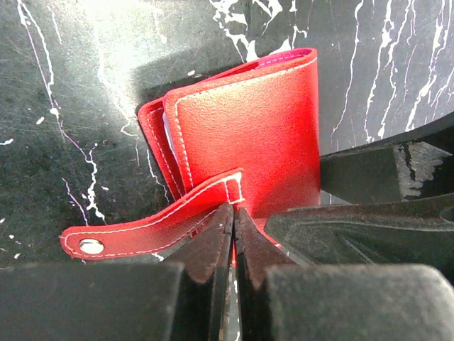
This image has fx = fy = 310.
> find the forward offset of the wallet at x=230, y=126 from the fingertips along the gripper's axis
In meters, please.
Close to 0.013 m.
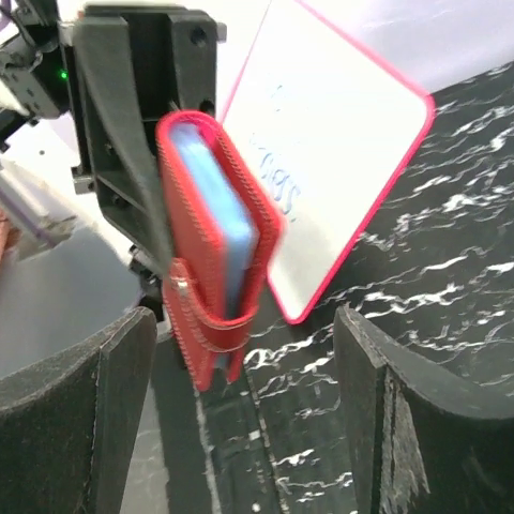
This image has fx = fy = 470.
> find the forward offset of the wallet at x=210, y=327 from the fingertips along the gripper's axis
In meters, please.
Close to 0.011 m.
